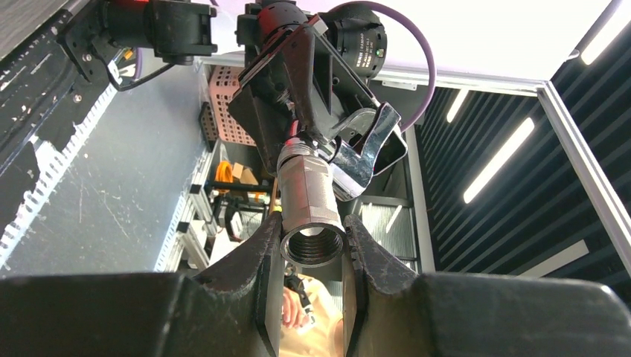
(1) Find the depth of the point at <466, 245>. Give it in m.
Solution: 3.55
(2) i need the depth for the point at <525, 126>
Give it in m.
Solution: 2.71
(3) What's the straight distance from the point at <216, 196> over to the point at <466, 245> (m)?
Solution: 2.93
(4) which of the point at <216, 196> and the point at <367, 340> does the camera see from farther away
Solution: point at <216, 196>
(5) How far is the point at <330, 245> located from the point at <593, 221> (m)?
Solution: 2.58
